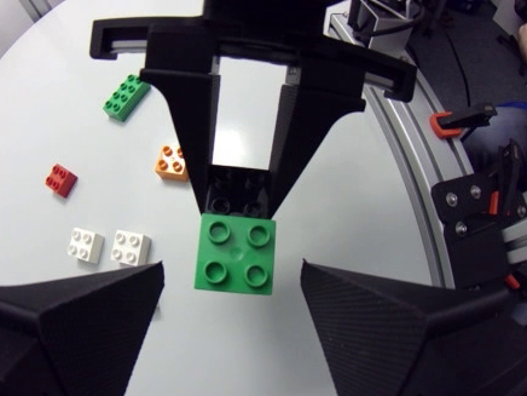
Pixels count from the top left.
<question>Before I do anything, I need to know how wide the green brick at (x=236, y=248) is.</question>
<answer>Close to 0.030 m.</answer>
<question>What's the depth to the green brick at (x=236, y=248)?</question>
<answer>It's roughly 0.108 m from the lens.</answer>
